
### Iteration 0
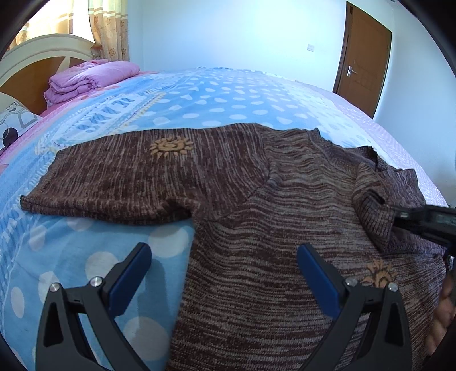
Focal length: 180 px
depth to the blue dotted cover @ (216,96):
16 inches.
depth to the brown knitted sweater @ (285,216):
5 inches.

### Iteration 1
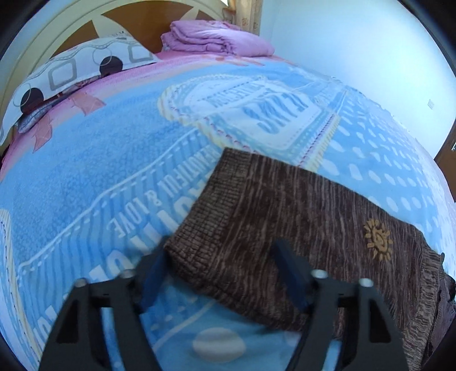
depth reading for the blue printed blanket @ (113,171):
6 inches.

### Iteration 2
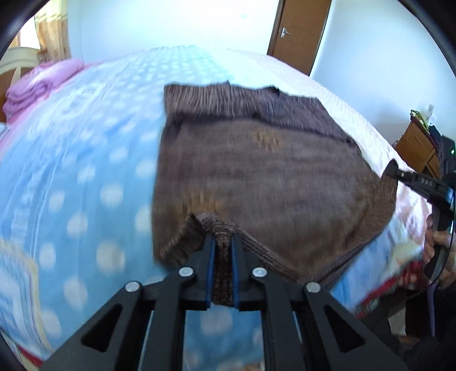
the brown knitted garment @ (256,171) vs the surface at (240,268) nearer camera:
The surface at (240,268).

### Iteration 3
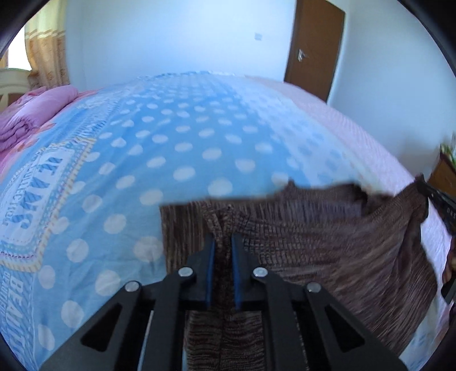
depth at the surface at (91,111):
16 inches.
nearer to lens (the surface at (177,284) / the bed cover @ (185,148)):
The surface at (177,284).
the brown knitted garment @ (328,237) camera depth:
6 inches.
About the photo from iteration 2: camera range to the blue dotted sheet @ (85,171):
7 inches.

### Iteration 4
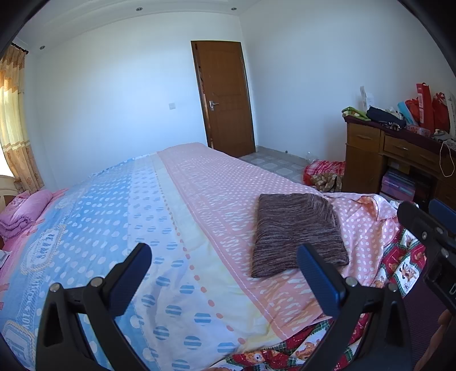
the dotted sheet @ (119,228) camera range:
21 inches.
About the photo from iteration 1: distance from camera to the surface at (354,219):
6 inches.
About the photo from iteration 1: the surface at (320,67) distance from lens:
53 inches.
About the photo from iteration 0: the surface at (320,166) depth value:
7 inches.
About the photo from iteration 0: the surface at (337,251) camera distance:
4 inches.
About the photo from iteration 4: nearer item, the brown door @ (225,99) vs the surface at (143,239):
The surface at (143,239).
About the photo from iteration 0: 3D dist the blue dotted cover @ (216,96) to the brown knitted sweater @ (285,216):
15 inches.
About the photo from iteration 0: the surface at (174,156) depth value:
8 inches.
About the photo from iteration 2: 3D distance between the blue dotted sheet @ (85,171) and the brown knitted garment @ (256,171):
9 inches.
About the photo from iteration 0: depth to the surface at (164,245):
5 inches.
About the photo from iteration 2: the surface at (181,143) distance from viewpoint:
9 inches.
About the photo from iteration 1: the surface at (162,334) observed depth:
3 inches.
